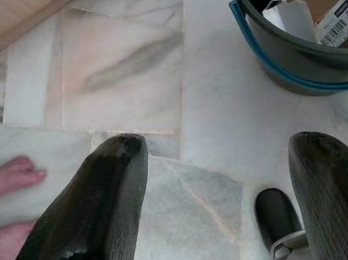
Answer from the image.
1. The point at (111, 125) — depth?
29.2 inches
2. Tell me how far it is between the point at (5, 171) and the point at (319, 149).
30.5 inches
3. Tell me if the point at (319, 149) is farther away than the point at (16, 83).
No
